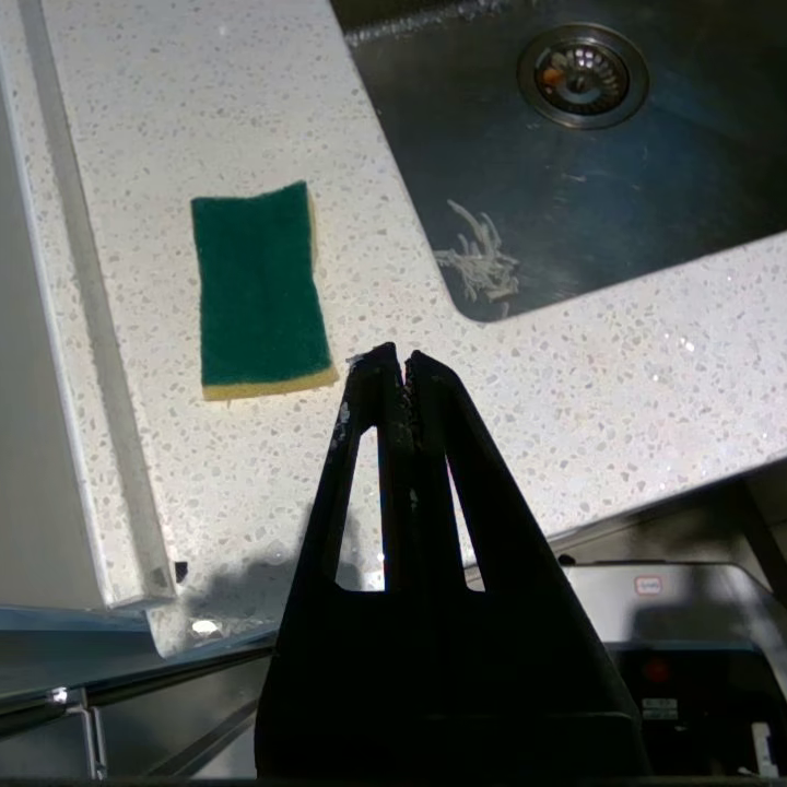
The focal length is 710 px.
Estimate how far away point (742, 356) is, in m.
0.312
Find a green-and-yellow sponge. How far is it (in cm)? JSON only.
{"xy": [261, 289], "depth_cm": 33.1}
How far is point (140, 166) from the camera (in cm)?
36.0
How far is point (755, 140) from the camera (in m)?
0.600
